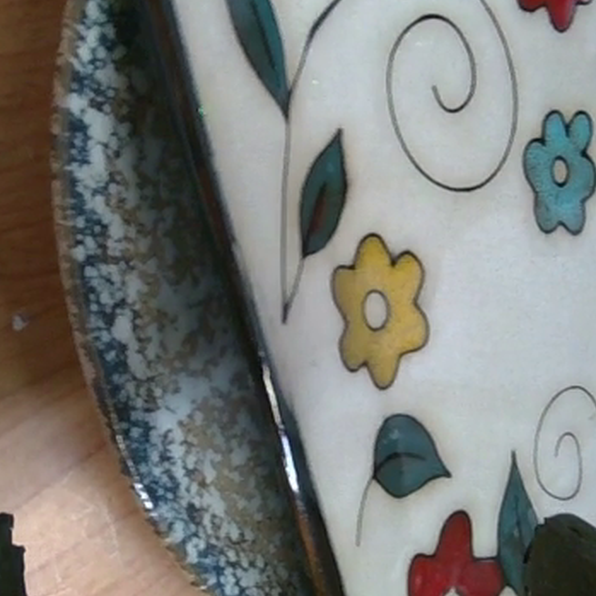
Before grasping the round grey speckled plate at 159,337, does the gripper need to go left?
Yes.
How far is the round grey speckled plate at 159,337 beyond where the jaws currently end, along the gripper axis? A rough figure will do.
~2 in.
